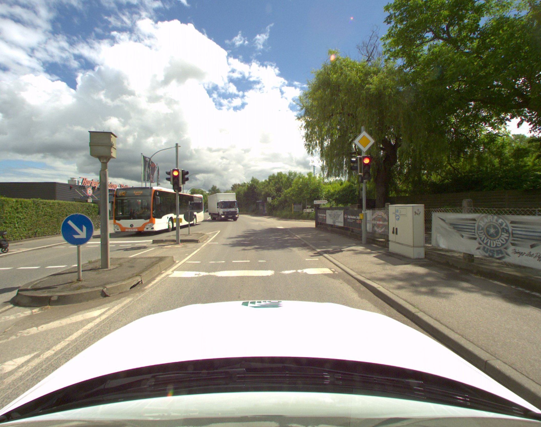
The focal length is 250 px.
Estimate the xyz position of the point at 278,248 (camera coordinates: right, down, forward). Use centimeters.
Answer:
(27, 126, 915)

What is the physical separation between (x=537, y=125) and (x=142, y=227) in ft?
64.3

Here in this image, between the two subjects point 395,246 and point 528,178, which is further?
point 528,178

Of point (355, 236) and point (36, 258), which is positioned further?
point (355, 236)

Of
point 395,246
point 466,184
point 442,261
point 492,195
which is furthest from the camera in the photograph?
point 466,184

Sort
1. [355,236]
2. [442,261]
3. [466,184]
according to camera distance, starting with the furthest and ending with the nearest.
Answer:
[466,184] > [355,236] > [442,261]

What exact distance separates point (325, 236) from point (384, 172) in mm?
10803

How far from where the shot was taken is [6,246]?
28.0ft

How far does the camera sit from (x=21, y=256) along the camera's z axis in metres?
8.15

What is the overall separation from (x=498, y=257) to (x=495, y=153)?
18.3 metres

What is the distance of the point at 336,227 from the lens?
14.0 meters

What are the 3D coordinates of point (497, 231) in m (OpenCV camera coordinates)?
(4.06, 0.32, 4.65)

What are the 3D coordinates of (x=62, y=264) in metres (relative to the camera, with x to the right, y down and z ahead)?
(-6.00, 1.45, 6.82)

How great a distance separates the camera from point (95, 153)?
5092 mm

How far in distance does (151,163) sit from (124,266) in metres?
29.9

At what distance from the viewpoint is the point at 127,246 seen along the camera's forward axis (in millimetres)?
9998

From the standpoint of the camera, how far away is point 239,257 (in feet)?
24.7

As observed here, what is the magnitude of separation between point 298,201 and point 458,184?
822 inches

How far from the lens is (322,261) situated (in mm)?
6809

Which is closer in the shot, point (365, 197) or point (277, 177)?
point (365, 197)

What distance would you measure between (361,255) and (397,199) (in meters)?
15.7

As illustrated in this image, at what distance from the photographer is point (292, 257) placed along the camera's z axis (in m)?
7.43

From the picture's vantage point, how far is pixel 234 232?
596 inches
